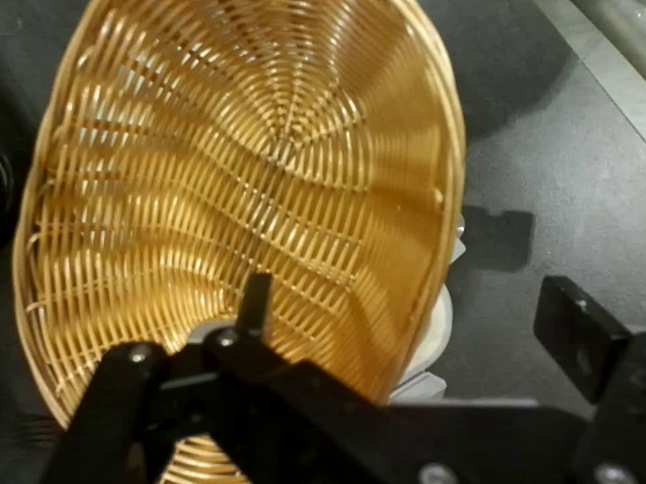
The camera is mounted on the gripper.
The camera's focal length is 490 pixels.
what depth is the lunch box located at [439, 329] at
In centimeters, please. It's roughly 21.2 cm from the lens.
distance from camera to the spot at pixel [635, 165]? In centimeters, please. I'd say 23.8 cm.
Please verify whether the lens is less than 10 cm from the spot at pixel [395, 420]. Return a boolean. True
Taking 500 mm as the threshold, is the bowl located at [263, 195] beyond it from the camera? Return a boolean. False
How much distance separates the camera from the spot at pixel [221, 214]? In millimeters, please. 240 mm from the camera.
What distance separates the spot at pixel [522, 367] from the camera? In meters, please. Depth: 0.276 m.
